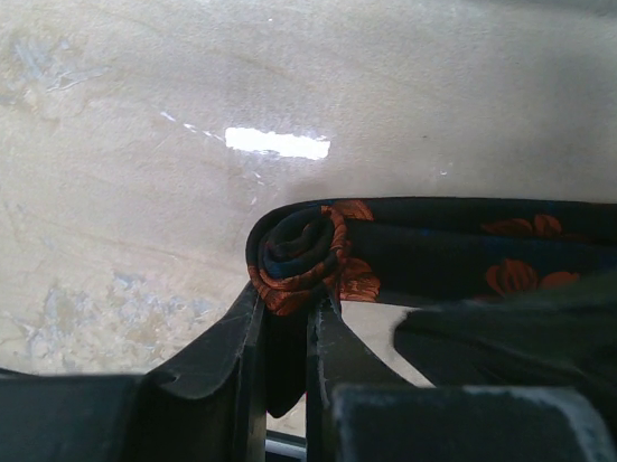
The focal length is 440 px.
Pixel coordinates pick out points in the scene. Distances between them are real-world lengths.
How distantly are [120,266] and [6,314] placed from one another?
0.285ft

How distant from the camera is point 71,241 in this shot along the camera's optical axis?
211 millimetres

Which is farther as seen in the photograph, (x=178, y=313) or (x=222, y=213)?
(x=178, y=313)

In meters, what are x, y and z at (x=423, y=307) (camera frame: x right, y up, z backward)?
(0.047, -0.031, -0.179)

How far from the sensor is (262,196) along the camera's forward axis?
18.0cm

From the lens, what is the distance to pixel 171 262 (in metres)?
0.204

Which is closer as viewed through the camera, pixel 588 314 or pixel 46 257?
pixel 588 314

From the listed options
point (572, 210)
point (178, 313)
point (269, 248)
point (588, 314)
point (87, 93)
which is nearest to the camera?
point (588, 314)

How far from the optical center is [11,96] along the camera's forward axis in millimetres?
185

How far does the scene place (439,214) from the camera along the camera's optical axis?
0.166 meters

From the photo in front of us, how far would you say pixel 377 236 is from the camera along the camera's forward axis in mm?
172

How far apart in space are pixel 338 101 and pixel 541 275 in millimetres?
98

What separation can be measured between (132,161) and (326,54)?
3.70 inches

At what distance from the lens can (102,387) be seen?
0.133 ft

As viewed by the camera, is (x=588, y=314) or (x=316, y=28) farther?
(x=316, y=28)

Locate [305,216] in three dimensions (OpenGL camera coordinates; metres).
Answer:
(-0.001, 0.005, -0.156)

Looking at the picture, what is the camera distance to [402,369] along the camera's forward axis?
0.078 m

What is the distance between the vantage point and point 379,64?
151 millimetres

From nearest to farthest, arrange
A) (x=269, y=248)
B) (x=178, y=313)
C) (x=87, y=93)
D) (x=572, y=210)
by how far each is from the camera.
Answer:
1. (x=269, y=248)
2. (x=572, y=210)
3. (x=87, y=93)
4. (x=178, y=313)

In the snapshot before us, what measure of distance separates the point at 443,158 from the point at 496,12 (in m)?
0.050

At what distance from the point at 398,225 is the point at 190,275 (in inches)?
3.88

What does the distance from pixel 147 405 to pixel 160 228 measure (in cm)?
16.3

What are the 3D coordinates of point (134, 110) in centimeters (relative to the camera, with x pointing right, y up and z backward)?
(-7.0, 4.9, -17.6)
